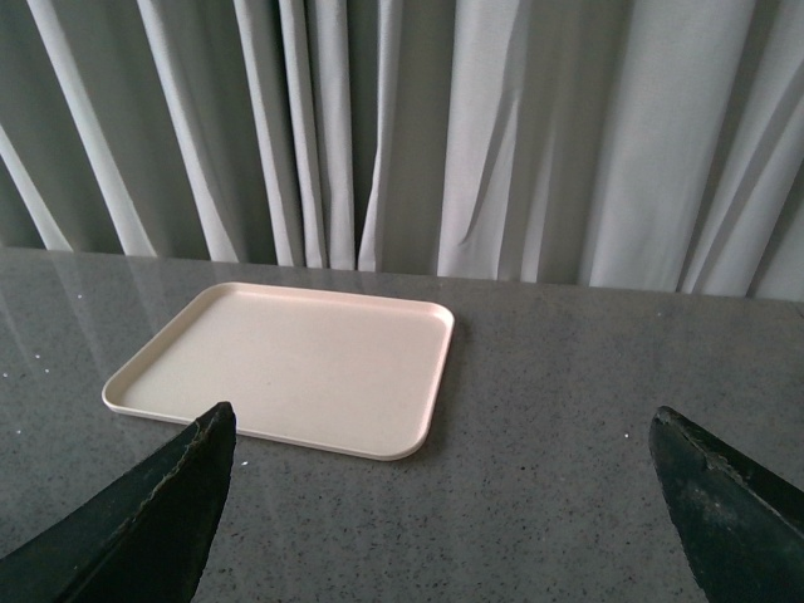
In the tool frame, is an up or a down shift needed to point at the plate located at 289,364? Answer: down
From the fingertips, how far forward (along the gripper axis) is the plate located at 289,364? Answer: 0.327 m
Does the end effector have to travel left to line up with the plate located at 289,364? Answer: yep
